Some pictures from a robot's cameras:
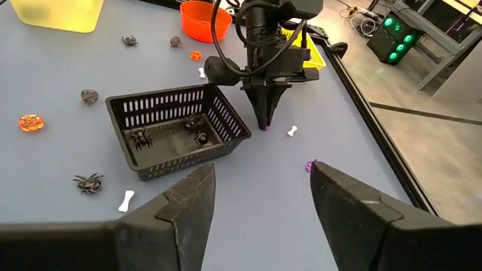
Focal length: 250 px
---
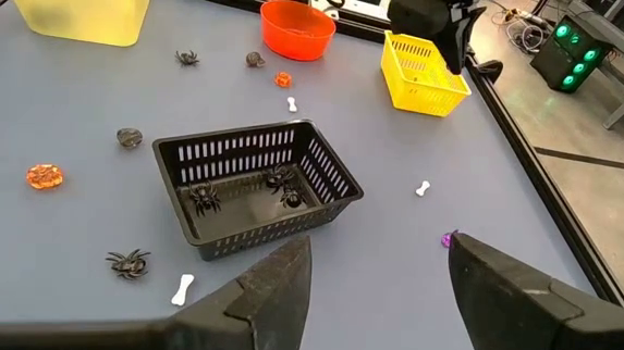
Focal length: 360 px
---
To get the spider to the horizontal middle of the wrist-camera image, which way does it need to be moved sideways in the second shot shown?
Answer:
right
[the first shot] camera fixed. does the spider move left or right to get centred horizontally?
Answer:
right
